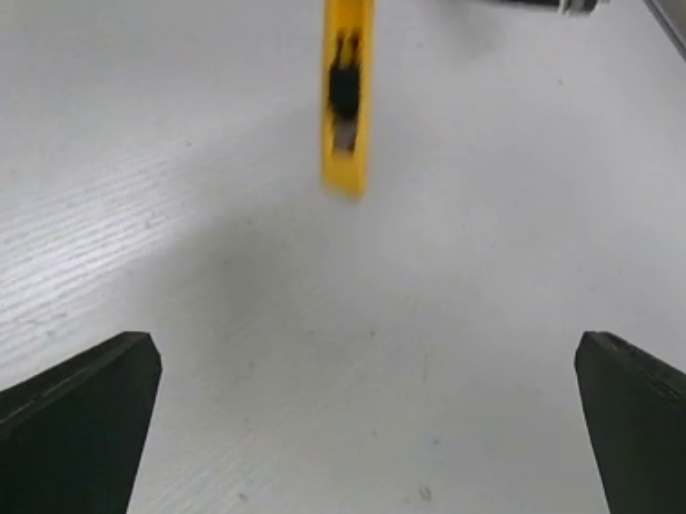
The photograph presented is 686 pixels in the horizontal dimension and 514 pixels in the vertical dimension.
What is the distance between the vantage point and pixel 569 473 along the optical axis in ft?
1.263

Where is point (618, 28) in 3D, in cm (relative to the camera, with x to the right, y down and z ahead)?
(23.2, -19.3, 58.3)

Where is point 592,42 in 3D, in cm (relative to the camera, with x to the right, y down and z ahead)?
(20.1, -17.2, 55.7)

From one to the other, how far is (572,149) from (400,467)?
27.1cm

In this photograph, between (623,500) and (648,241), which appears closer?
(623,500)

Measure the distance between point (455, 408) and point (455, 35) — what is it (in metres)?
0.257

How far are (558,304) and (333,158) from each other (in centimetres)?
26.2

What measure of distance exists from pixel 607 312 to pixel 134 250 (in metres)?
0.294

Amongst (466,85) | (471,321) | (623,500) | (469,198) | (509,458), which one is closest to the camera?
(623,500)

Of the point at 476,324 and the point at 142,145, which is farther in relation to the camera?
the point at 476,324

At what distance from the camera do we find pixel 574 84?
0.524 metres

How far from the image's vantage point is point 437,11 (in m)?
0.482

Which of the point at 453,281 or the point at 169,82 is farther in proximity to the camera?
the point at 453,281

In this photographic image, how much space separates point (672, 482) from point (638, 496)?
0.050 feet

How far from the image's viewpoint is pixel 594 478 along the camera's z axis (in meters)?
0.392

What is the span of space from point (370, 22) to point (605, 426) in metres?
0.143

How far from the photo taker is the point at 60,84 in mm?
337

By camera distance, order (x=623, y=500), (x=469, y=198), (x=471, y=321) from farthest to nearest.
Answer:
(x=469, y=198) → (x=471, y=321) → (x=623, y=500)

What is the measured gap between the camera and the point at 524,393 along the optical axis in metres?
0.392

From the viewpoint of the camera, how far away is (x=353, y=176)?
215mm

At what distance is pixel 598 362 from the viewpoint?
0.133m

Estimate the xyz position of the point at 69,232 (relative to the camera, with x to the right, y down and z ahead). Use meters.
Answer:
(-0.117, -0.010, 0.314)

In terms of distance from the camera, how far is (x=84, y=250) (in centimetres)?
31.3
